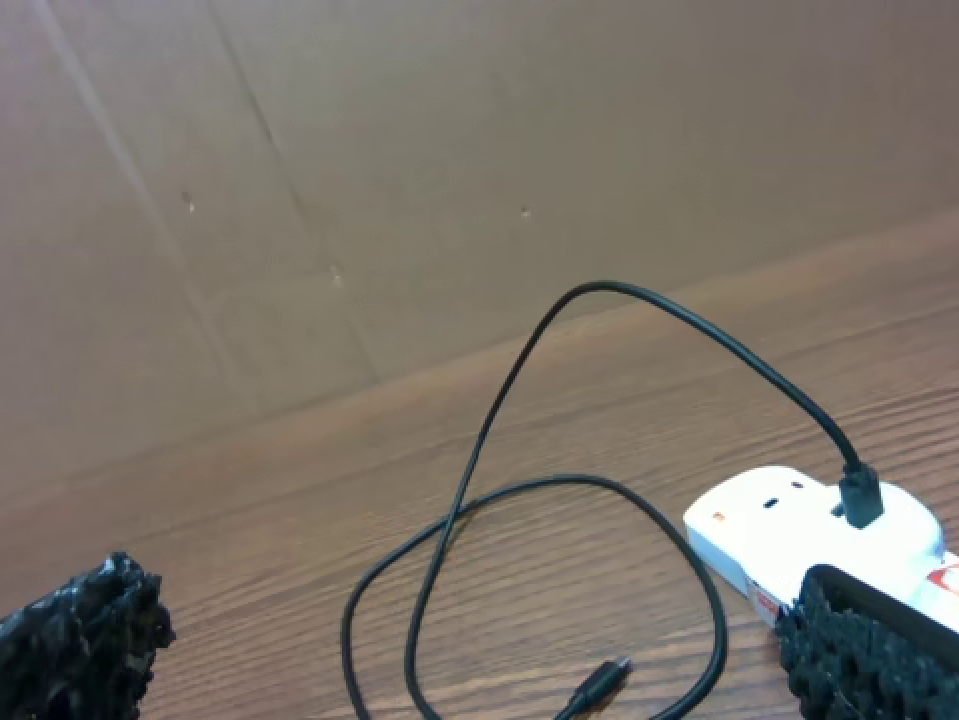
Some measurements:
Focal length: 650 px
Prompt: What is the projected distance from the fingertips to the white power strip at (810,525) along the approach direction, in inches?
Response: The forward distance from the fingertips along the approach axis to the white power strip at (810,525) is 5 inches.

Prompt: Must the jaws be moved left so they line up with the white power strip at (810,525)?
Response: No.

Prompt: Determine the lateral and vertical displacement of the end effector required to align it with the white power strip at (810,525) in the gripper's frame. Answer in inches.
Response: The in-plane displacement from the gripper axis to the white power strip at (810,525) amounts to 5 inches right and 4 inches down.

